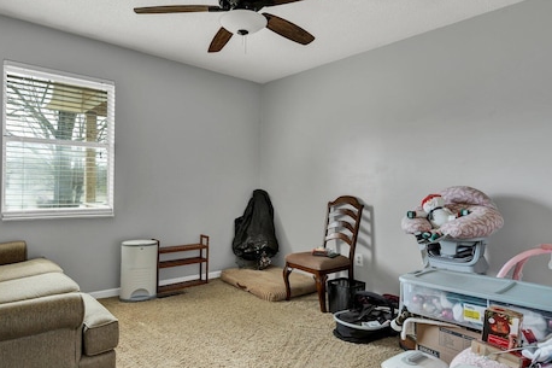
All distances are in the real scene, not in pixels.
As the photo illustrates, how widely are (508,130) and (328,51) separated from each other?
1.82m

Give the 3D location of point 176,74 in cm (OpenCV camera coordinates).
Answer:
(-117, -127, 410)

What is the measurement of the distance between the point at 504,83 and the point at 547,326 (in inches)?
73.6

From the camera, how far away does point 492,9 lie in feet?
9.69

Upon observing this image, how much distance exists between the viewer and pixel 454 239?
102 inches

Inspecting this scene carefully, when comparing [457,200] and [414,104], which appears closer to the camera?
[457,200]

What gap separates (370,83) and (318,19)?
3.21 feet

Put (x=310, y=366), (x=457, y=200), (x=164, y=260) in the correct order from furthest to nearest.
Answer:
(x=164, y=260)
(x=457, y=200)
(x=310, y=366)

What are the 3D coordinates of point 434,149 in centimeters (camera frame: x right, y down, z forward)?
(140, -31, 328)

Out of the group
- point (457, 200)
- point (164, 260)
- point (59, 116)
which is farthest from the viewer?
point (164, 260)

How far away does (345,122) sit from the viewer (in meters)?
3.98

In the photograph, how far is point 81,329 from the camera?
167cm

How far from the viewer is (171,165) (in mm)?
4051

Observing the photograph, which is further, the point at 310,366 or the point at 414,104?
the point at 414,104

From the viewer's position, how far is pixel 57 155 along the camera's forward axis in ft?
10.7

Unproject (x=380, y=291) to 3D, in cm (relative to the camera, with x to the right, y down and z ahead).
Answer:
(103, 107, 360)

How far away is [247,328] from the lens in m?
2.88

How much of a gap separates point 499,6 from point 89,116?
3719mm

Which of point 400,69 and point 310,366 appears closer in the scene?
point 310,366

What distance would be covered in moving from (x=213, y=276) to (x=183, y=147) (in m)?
1.62

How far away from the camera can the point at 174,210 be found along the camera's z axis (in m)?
4.06

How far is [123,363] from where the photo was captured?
2247mm

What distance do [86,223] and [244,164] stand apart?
2087mm
